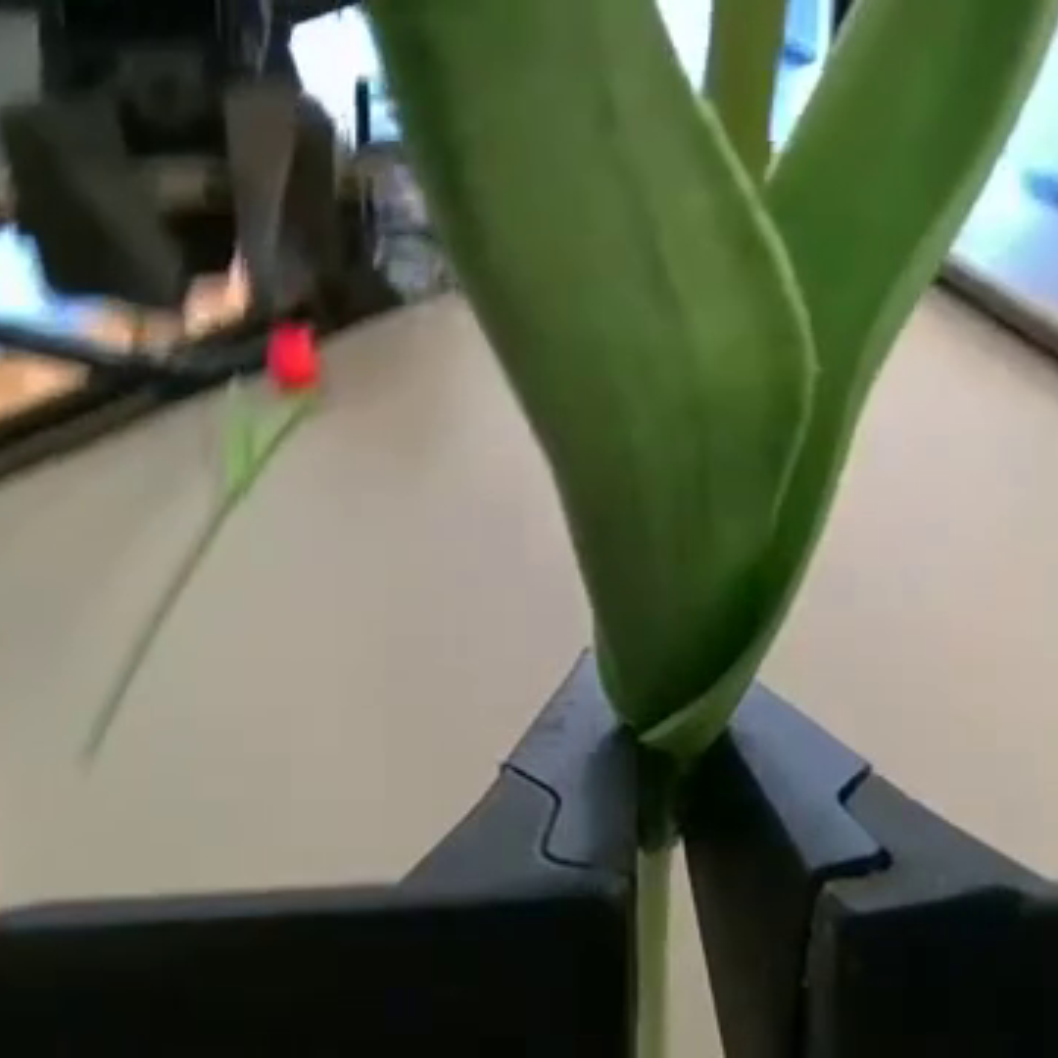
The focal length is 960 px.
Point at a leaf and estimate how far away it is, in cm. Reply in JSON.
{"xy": [589, 189], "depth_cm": 6.9}
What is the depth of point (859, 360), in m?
0.082
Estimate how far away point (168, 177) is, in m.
0.272
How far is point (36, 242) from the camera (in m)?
0.252
